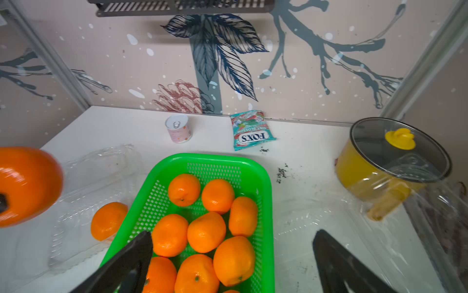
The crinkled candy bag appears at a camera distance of 53.6 centimetres.
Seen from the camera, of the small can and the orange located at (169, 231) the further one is the small can.
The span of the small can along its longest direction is 9.3 centimetres.
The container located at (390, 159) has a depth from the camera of 32.3 centimetres.
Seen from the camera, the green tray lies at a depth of 38.5 centimetres.
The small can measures 6.5 centimetres across.
